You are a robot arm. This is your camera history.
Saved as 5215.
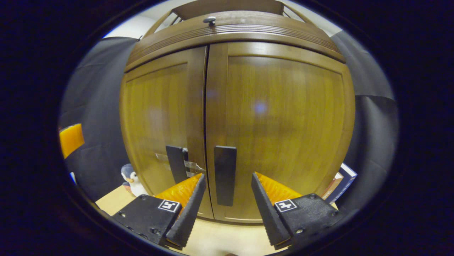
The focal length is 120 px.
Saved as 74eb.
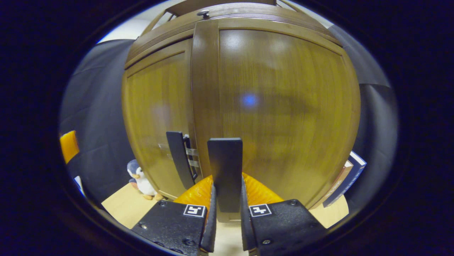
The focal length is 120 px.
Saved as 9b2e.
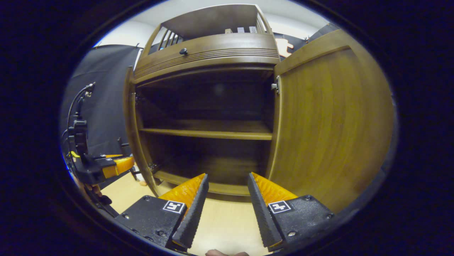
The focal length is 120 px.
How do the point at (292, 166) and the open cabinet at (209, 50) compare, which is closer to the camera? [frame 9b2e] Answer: The point at (292, 166) is closer to the camera.
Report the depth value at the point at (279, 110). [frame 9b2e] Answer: That's 9.7 inches.
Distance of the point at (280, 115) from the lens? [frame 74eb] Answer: It's 5.7 inches away.
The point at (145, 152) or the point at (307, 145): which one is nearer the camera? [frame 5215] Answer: The point at (307, 145), by the look of it.
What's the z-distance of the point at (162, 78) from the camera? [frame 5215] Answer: It's roughly 6.8 inches from the lens.
